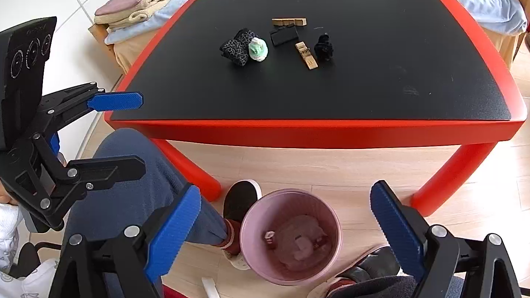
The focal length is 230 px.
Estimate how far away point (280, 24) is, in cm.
36.0
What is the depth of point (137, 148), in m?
0.263
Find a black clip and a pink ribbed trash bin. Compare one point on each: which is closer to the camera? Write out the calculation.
Black clip: at (284, 36), depth ≈ 32.0 cm
Pink ribbed trash bin: at (290, 237), depth ≈ 56.6 cm
Depths: 32.0 < 56.6
Closer: black clip
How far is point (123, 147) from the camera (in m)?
0.249
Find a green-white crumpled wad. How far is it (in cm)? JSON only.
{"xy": [258, 50], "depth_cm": 29.9}
